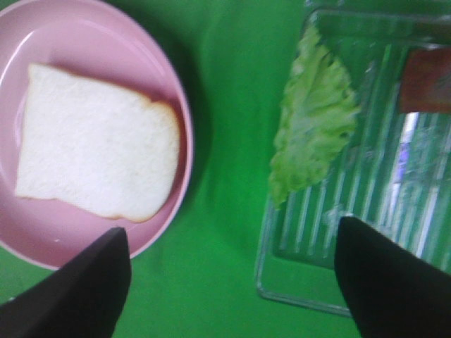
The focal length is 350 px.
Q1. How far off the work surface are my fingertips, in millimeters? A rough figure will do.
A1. 158mm

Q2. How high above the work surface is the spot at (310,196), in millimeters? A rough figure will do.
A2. 0mm

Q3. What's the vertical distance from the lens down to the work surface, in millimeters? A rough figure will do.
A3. 269mm

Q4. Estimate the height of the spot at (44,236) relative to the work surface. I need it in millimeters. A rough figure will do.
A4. 18mm

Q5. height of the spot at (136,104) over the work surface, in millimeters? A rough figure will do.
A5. 25mm

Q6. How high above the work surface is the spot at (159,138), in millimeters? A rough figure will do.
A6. 28mm

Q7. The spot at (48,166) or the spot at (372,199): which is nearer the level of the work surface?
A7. the spot at (372,199)

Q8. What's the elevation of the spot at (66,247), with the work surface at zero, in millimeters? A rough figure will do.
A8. 20mm

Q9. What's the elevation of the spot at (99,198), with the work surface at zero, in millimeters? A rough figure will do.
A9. 31mm

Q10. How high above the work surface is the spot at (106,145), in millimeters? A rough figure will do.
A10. 31mm

